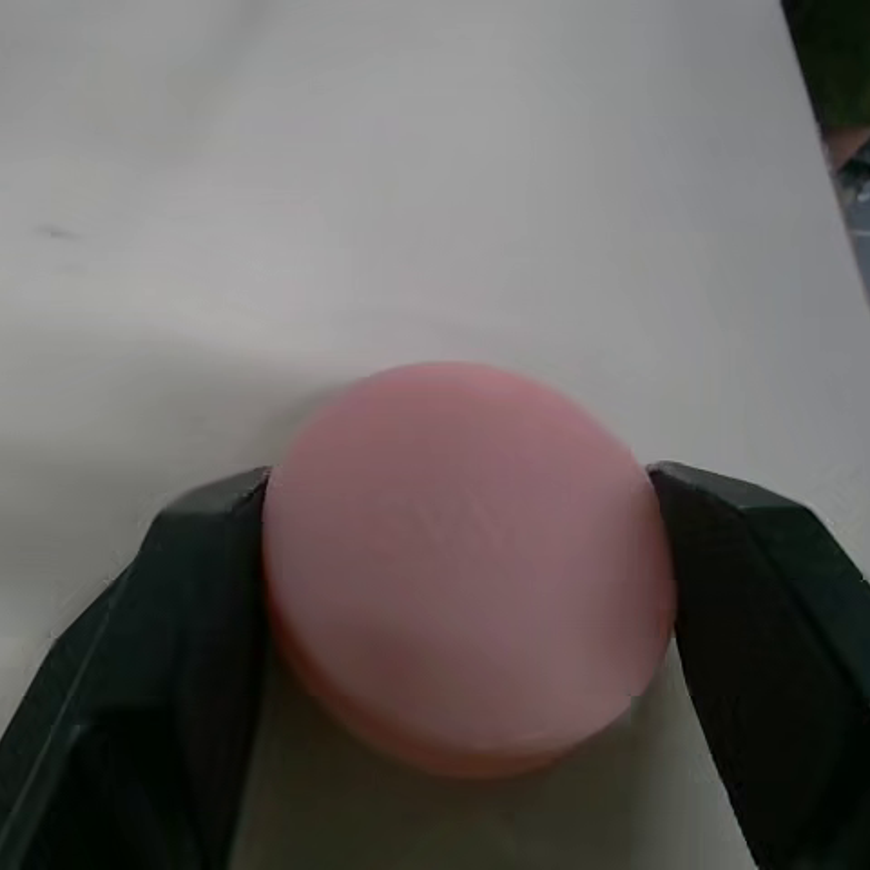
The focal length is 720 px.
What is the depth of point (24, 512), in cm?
9.8
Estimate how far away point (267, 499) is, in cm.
8.4
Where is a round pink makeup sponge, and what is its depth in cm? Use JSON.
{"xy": [468, 575], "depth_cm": 7.7}
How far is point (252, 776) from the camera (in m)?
0.09
